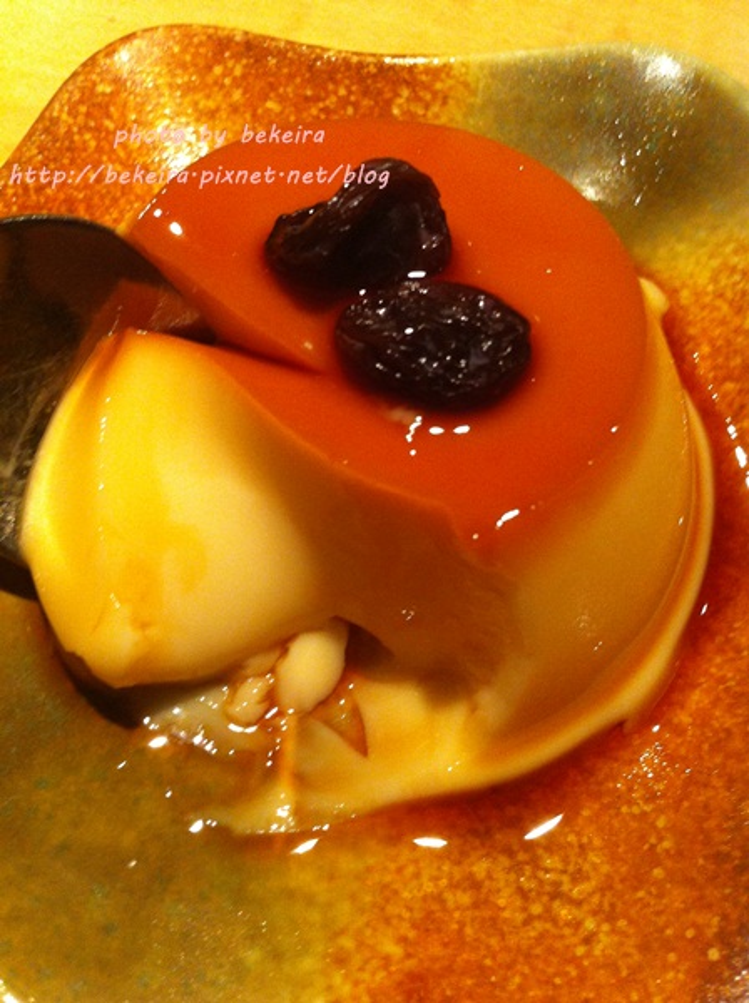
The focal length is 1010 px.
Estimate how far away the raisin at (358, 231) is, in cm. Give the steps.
Edges: (263, 255), (442, 207)
Physical size ~ 2.0 cm
Size in the image = sqrt((442 - 263)**2 + (255 - 207)**2) = 185 px
Depth = focal length * physical size / size in the image = 1010 * 2.0 / 185 = 10.9 cm
